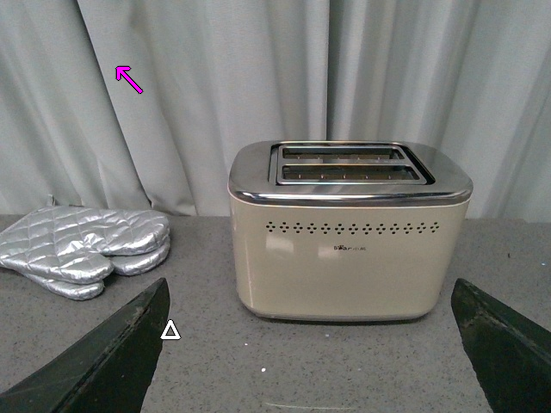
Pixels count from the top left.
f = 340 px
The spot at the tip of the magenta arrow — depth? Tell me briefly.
About 18.6 inches.
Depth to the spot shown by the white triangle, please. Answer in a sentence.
It's about 16.0 inches away.
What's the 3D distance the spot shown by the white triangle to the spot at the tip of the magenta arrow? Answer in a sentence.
It's about 14.1 inches.
